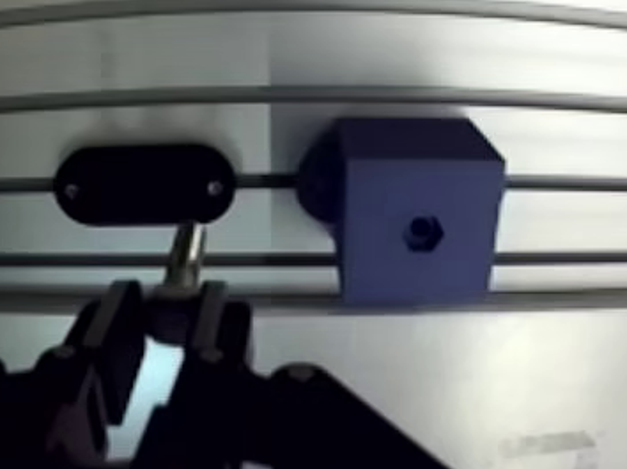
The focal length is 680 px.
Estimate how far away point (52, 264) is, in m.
0.404
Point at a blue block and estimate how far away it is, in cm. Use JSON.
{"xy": [404, 172], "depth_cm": 30.5}
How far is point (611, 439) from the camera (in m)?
0.459
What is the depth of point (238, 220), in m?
0.390
